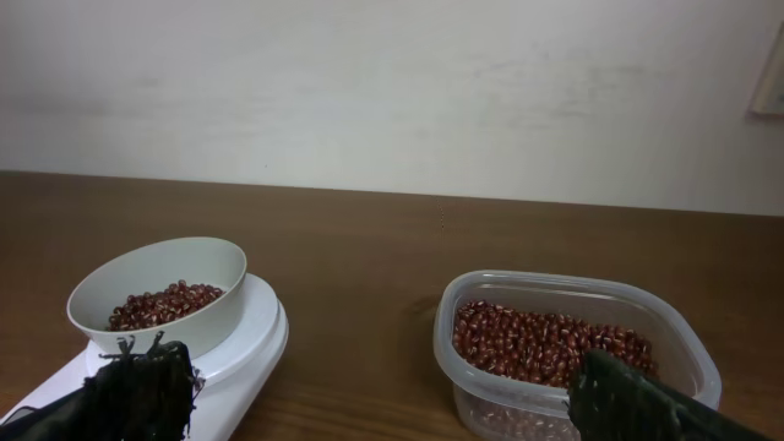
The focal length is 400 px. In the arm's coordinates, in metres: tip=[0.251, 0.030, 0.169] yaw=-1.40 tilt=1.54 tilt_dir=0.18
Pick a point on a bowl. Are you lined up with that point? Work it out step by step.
Bowl: at (205, 261)
Where the gripper would land if lowered straight down: below the image
Error right in the image ≈ -0.169 m
Error up in the image ≈ 0.227 m
Image right, in the arm's axes = (cos(yaw), sin(yaw)) = (cos(-1.40), sin(-1.40)) = (0.170, -0.985)
Image up, in the arm's axes = (-sin(yaw), cos(yaw)) = (0.985, 0.170)
Move = error right * image right + error up * image up = -0.169 * (0.170, -0.985) + 0.227 * (0.985, 0.170) = (0.195, 0.205) m
New position = tip + move = (0.251, 0.030) + (0.195, 0.205) = (0.446, 0.235) m
Length of the move = sqrt(0.195^2 + 0.205^2) = 0.283 m
Lined up (within 0.02 m)? 0.283 >= 0.02, so no
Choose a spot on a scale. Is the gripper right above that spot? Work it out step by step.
Scale: at (235, 366)
Where the gripper would land if lowered straight down: below the image
Error right in the image ≈ -0.117 m
Error up in the image ≈ 0.139 m
Image right, in the arm's axes = (cos(yaw), sin(yaw)) = (cos(-1.40), sin(-1.40)) = (0.170, -0.985)
Image up, in the arm's axes = (-sin(yaw), cos(yaw)) = (0.985, 0.170)
Move = error right * image right + error up * image up = -0.117 * (0.170, -0.985) + 0.139 * (0.985, 0.170) = (0.117, 0.139) m
New position = tip + move = (0.251, 0.030) + (0.117, 0.139) = (0.368, 0.169) m
Length of the move = sqrt(0.117^2 + 0.139^2) = 0.182 m
Lined up (within 0.02 m)? 0.182 >= 0.02, so no
